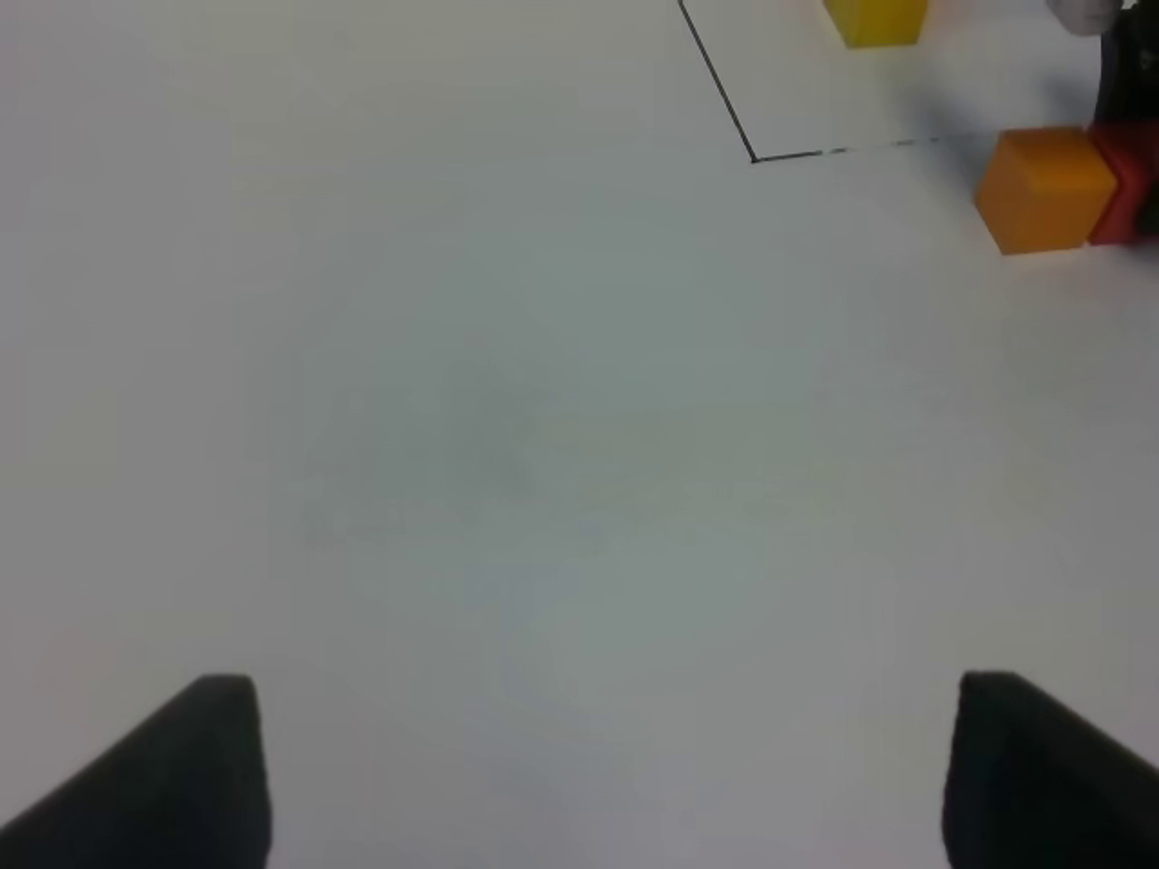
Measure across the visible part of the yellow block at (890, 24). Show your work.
Actual size: about 4.4 cm
Edges: (835, 24), (922, 24)
Apparent size = 922 - 835 = 87 px
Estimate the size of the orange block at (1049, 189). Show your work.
Actual size: about 5.9 cm
Edges: (976, 194), (1117, 185)
Apparent size = sqrt((1117 - 976)^2 + (194 - 185)^2) = 141 px
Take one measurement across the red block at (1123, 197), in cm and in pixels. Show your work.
Actual size: about 5.1 cm
Edges: (1123, 124), (1123, 243)
Apparent size = 243 - 124 = 119 px
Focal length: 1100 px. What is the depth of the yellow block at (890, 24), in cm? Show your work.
Distance from the camera = focal length * actual size / apparent size = 1100 * 4.4 / 87 = 55.6 cm
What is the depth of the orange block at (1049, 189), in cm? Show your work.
Distance from the camera = focal length * actual size / apparent size = 1100 * 5.9 / 141 = 46.0 cm
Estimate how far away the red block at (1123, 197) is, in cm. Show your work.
Distance from the camera = focal length * actual size / apparent size = 1100 * 5.1 / 119 = 47.1 cm
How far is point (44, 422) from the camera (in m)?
0.437
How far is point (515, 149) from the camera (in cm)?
53.3
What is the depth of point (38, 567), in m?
0.399
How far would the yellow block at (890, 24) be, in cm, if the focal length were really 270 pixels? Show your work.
Distance from the camera = focal length * actual size / apparent size = 270 * 4.4 / 87 = 13.7 cm
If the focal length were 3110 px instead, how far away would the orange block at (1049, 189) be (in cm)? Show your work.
Distance from the camera = focal length * actual size / apparent size = 3110 * 5.9 / 141 = 130.1 cm
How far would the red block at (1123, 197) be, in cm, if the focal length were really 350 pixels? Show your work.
Distance from the camera = focal length * actual size / apparent size = 350 * 5.1 / 119 = 15.0 cm
